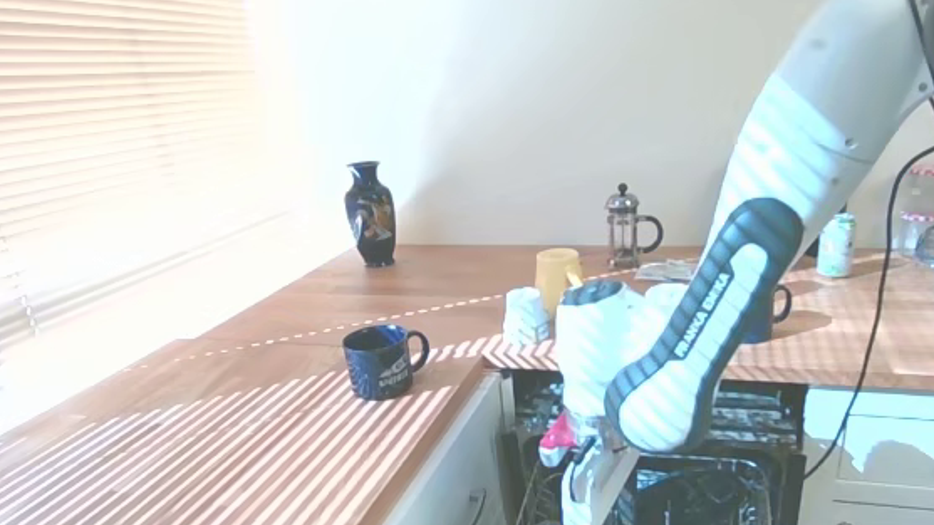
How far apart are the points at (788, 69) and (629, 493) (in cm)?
53.6
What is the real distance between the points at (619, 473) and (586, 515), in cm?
8.8
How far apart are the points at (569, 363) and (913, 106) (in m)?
0.380
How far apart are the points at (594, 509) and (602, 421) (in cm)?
9.4
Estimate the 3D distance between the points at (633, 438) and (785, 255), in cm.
20.9
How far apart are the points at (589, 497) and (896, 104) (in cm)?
45.5
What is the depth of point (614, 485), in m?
0.772
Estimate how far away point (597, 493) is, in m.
0.726
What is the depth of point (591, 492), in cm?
70.9
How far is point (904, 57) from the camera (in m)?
0.487
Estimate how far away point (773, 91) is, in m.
0.535
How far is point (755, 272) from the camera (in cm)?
54.0
